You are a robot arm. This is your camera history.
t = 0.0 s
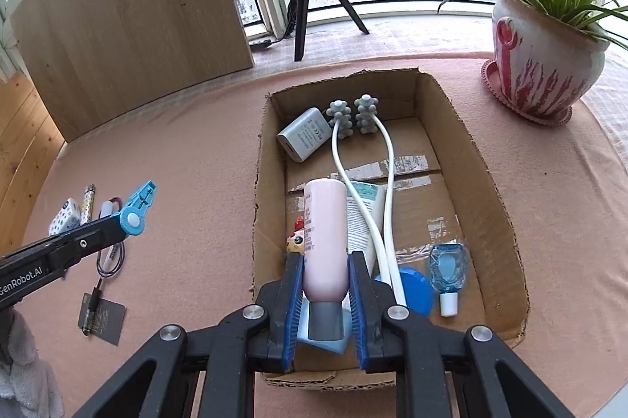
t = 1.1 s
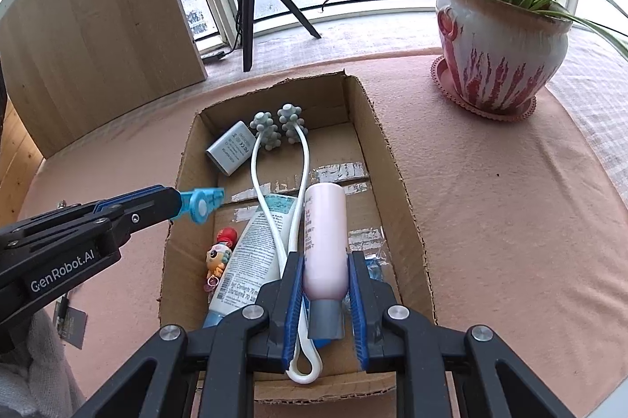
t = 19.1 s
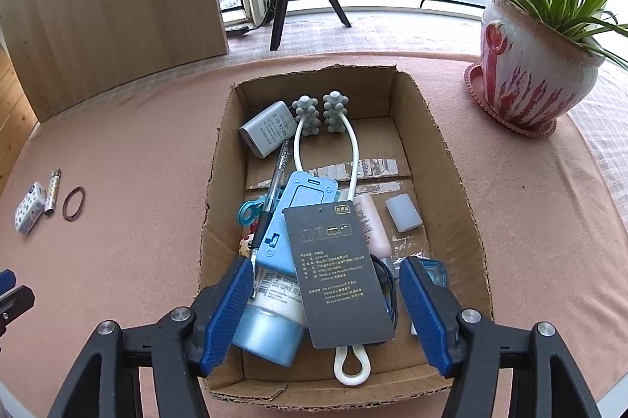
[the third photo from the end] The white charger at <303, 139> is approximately 51 millimetres in width.
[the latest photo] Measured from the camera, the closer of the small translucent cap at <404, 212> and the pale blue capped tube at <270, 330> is the pale blue capped tube.
